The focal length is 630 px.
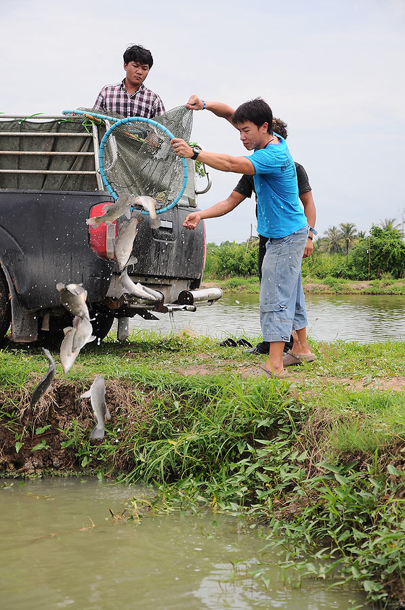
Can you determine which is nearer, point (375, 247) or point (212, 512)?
point (212, 512)

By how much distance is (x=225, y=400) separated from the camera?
4.23m

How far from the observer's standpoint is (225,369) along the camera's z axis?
5.33 meters

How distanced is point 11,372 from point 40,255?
1.24m

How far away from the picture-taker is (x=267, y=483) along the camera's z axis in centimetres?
370

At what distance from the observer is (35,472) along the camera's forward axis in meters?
4.47

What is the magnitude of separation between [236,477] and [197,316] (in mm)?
9020

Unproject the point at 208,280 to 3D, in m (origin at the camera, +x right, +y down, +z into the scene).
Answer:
(0.33, -1.39, 36.25)

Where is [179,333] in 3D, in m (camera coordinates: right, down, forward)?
(-0.31, 0.38, 8.41)

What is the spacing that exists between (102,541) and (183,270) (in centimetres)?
344

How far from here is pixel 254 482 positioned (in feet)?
12.5

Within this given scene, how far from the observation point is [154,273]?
6.00 metres

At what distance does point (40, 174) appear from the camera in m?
5.79

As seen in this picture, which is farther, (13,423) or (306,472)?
(13,423)

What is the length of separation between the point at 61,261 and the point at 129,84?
78.9 inches

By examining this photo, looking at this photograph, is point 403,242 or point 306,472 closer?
point 306,472

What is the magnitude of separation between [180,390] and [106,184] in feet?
6.60

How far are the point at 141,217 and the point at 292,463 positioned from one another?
8.55 ft

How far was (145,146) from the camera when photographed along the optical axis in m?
5.40

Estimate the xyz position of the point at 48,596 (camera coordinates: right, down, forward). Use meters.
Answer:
(-0.69, 1.30, 2.80)

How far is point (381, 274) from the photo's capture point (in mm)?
33875

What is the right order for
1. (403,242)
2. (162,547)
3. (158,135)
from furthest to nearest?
(403,242)
(158,135)
(162,547)

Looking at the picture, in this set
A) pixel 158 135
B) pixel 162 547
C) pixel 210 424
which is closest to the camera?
pixel 162 547
